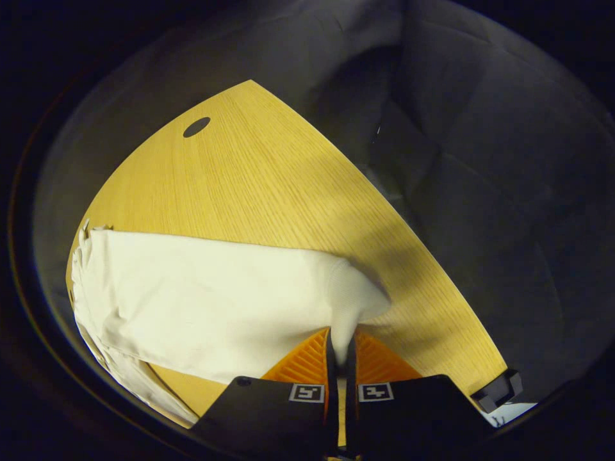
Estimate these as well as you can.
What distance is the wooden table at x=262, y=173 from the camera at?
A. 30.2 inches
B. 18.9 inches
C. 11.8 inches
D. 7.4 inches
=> D
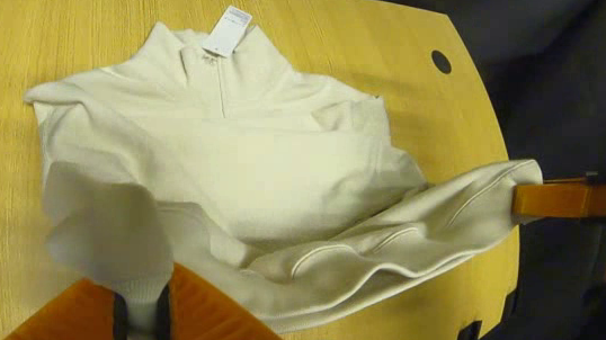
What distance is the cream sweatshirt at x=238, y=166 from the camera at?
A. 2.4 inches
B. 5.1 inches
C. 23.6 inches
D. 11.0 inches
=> D
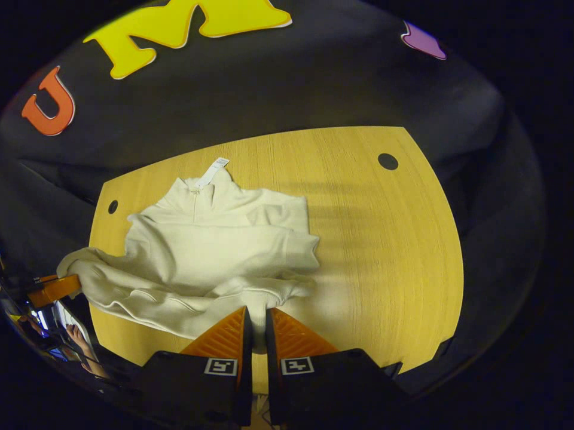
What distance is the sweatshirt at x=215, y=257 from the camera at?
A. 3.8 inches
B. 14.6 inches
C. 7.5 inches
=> B
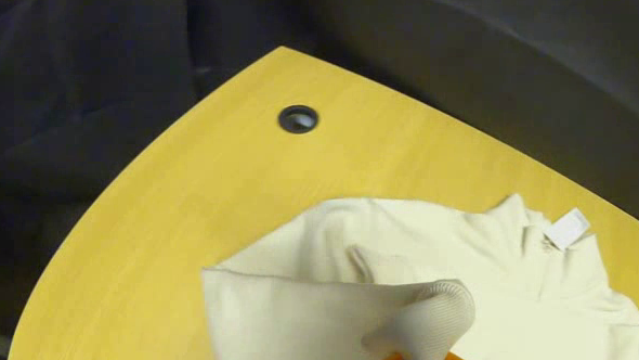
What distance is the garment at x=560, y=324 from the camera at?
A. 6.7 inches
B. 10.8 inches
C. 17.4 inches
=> B
